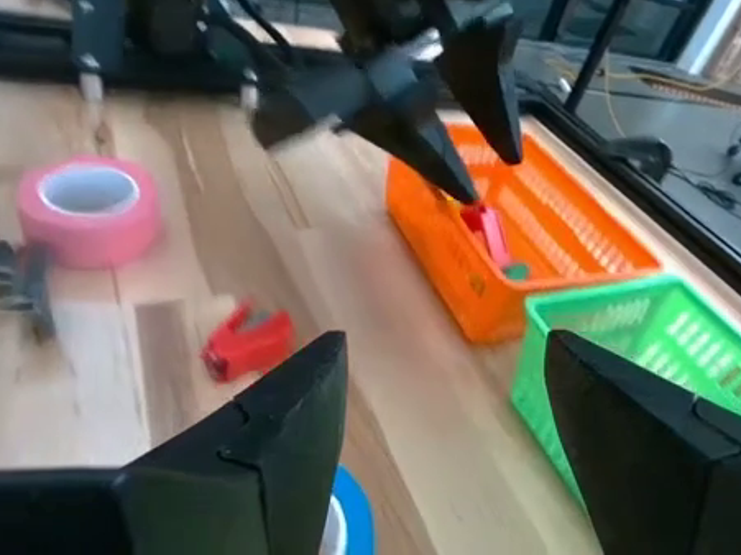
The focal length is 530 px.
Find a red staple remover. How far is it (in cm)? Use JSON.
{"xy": [250, 340], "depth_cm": 22.5}
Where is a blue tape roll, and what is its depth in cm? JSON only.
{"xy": [349, 491], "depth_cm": 17.5}
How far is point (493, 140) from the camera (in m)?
0.295
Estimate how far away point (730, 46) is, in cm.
416.7
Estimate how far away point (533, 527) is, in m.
0.212
